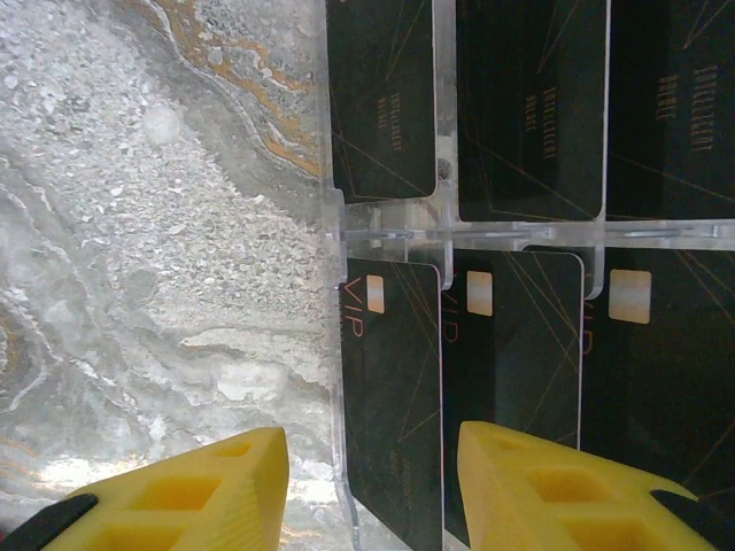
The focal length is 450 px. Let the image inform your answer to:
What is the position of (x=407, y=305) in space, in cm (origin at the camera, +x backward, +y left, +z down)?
(-12.2, -1.0, 0.8)

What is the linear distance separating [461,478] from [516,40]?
100 mm

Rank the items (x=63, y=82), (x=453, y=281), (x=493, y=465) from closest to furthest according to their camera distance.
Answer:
(x=493, y=465) → (x=453, y=281) → (x=63, y=82)

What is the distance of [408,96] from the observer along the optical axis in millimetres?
111

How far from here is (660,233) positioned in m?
0.09

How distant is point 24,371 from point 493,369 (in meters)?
0.16

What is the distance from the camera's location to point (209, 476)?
7.1 cm

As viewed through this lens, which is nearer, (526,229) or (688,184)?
(688,184)

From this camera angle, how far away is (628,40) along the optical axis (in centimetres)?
9.2

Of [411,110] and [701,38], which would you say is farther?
[411,110]

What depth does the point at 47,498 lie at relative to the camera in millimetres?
160

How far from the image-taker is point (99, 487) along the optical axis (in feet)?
0.22

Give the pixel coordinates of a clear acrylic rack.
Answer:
(391, 224)

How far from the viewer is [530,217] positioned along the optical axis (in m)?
0.10

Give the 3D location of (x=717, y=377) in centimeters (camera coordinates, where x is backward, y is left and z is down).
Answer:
(-8.4, -6.6, 1.9)

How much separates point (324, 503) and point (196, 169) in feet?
0.43

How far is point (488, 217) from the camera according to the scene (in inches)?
4.61

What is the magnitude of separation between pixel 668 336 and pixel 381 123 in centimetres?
8.3
